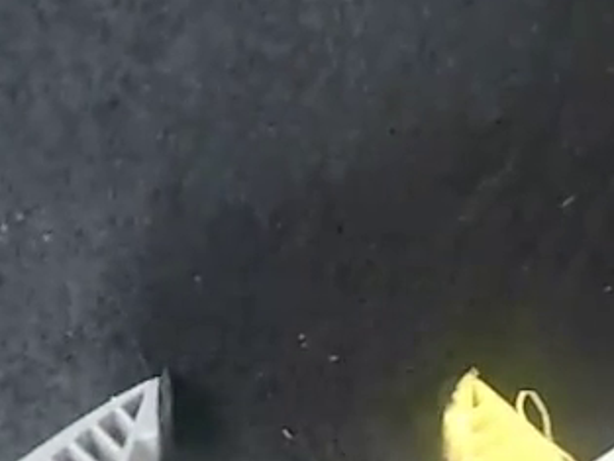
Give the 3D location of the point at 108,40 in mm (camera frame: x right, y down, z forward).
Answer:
(-24, -23, 109)

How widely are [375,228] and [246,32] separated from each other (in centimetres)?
3.0

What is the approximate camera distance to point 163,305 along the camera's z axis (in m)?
0.118

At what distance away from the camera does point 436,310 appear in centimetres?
12.0

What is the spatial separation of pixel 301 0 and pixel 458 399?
55mm

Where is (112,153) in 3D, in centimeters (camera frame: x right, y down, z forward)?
(-2.5, -1.0, 11.3)

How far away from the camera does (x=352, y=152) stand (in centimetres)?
11.4

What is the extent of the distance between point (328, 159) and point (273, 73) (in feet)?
0.042

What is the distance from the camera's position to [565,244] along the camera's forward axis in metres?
0.118

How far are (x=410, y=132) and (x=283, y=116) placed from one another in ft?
0.053

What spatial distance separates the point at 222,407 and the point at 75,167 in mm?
38

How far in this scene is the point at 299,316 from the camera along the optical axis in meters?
0.119

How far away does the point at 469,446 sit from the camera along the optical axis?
103 mm

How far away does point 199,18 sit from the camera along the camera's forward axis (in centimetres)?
10.9

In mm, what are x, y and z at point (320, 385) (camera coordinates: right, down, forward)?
(2, 21, 122)

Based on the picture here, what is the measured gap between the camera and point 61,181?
114 millimetres

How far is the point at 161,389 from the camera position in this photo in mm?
115

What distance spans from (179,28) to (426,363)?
5.5 cm
